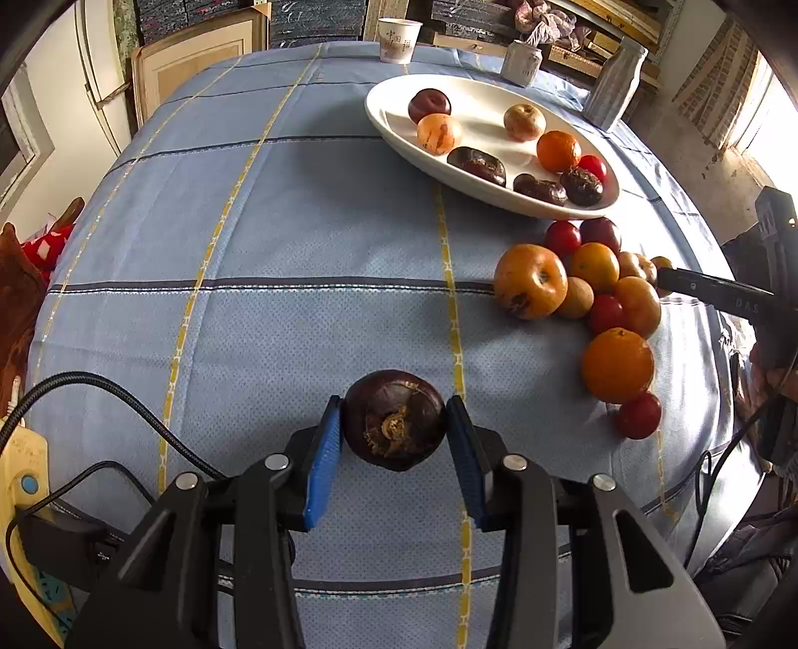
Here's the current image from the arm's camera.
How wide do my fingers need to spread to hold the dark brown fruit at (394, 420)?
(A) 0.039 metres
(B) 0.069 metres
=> A
